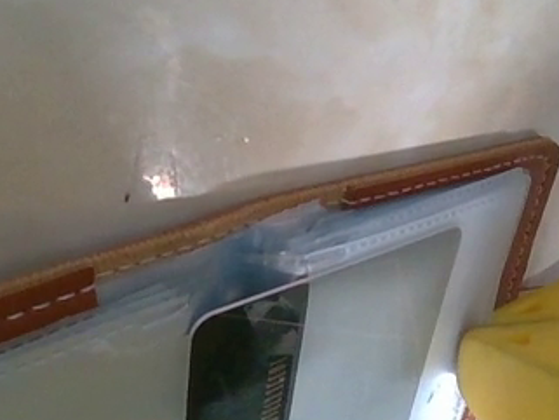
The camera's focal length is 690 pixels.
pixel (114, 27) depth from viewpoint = 0.08 m
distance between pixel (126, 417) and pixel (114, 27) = 0.05 m
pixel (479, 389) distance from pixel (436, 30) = 0.07 m
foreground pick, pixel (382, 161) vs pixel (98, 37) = Pixel (98, 37)
